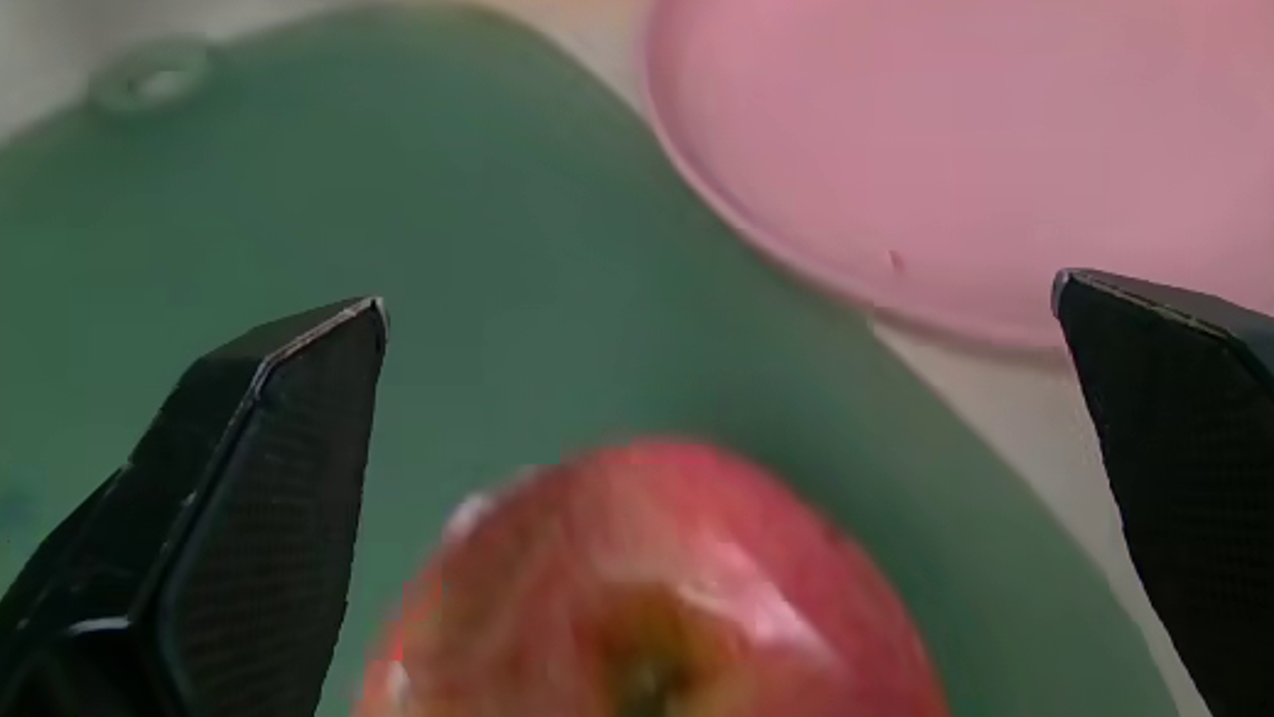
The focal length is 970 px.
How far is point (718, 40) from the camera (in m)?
0.293
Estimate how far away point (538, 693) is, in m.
0.116
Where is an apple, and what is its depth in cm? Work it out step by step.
Location: (641, 659)
Endpoints: (379, 649), (924, 649)
Span in pixels = 924 - 379 = 545 px
Actual span ≈ 7.3 cm
Depth = focal length × actual span / span in pixels = 970 × 7.3 / 545 = 13.0 cm
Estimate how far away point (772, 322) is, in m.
0.227
